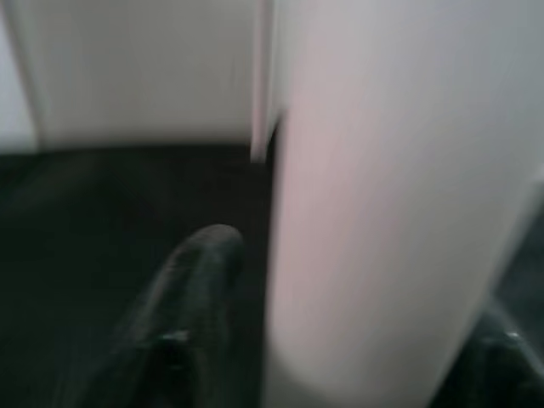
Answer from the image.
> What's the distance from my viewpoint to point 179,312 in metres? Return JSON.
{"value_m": 0.061}
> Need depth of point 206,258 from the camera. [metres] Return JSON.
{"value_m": 0.072}
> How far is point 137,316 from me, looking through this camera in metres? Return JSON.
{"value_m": 0.061}
